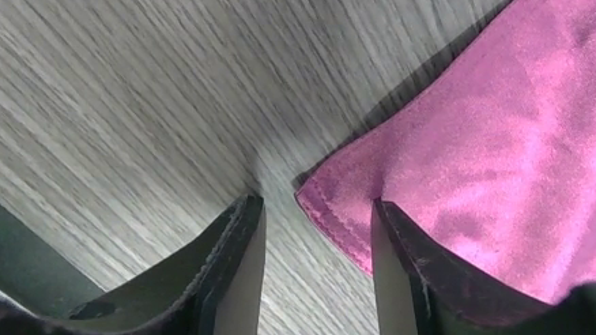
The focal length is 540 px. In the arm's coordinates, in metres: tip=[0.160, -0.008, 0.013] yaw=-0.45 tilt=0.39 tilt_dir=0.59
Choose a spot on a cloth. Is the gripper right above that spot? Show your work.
Cloth: at (585, 147)
Going straight down, the gripper lands at: (313, 206)
Offset right in the picture: about 0.085 m
Offset up in the picture: about 0.009 m
Picture right, in the arm's axes = (cos(yaw), sin(yaw)) = (cos(-0.45), sin(-0.45)) = (0.900, -0.435)
Picture up, in the arm's axes = (-sin(yaw), cos(yaw)) = (0.435, 0.900)
Move = offset right * picture right + offset up * picture up = 0.085 * (0.900, -0.435) + 0.009 * (0.435, 0.900) = (0.080, -0.029) m
Target = tip + move = (0.160, -0.008) + (0.080, -0.029) = (0.240, -0.037) m
Length of the move = sqrt(0.080^2 + (-0.029)^2) = 0.085 m
Lined up (within 0.02 m)? 0.085 >= 0.02, so no
